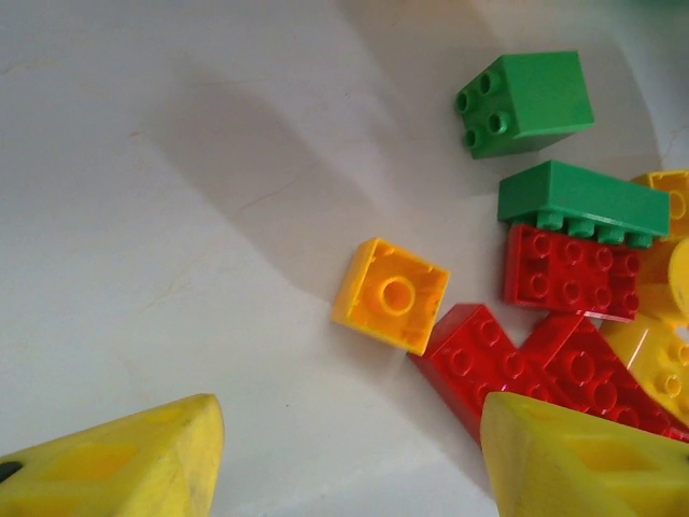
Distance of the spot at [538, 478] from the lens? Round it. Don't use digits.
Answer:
Seven centimetres.
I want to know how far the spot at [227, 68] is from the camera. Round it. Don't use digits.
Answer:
Sixteen centimetres.
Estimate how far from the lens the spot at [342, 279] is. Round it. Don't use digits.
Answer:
Sixteen centimetres.
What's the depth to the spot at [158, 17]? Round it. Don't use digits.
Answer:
Fifteen centimetres.
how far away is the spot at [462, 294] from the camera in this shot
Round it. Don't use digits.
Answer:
Eighteen centimetres.
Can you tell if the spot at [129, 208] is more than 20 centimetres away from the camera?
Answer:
No.
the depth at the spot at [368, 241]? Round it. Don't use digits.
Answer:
Fifteen centimetres.
